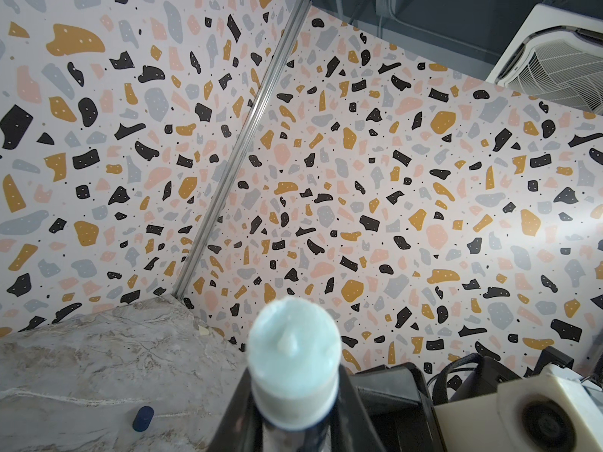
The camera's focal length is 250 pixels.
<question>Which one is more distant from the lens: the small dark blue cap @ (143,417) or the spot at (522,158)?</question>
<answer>the spot at (522,158)</answer>
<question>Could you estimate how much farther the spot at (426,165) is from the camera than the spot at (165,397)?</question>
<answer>0.227 meters</answer>
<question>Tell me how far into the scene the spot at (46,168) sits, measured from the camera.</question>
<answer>0.413 meters</answer>
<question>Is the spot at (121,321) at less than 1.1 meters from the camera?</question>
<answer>yep</answer>
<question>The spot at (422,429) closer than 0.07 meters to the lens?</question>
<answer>nope</answer>
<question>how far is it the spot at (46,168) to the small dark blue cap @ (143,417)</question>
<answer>0.414 meters</answer>
